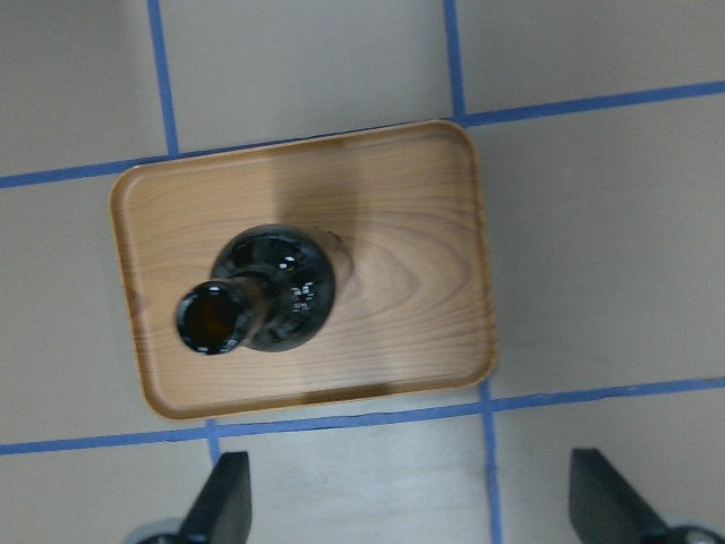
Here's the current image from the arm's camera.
Find the true width of the tray. (Unit: cm) Probably around 31.3 centimeters.
